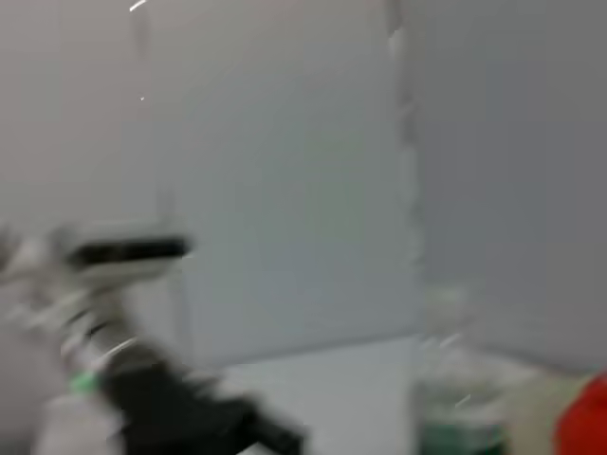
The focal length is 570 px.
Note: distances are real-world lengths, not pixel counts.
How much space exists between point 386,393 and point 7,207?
52.8 centimetres

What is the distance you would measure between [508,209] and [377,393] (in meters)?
0.29

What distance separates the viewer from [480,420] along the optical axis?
347 mm

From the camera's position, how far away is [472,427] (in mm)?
345

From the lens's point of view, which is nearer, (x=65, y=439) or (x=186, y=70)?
(x=65, y=439)

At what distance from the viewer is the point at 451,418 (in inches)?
13.68

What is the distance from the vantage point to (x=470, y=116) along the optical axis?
0.79 m

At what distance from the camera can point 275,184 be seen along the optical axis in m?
0.86

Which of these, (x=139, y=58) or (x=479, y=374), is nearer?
(x=479, y=374)

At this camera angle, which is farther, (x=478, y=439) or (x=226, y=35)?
(x=226, y=35)

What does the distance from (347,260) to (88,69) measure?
0.46m

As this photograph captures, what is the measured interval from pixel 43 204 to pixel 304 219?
1.196ft

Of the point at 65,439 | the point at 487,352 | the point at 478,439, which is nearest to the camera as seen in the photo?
the point at 478,439

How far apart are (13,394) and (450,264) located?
0.64 metres

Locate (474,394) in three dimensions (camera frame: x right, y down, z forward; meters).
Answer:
(0.100, 0.101, 0.352)

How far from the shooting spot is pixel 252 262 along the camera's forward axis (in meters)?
0.86

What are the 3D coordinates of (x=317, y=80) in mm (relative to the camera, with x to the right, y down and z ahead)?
(11, -228, 880)

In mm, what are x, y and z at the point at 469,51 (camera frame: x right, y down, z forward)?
(213, -237, 772)

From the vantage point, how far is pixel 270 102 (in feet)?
2.80

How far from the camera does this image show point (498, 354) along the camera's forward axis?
824 millimetres

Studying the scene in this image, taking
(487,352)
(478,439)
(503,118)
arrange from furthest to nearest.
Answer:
(487,352), (503,118), (478,439)

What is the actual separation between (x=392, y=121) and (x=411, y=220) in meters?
0.17

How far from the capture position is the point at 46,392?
771mm
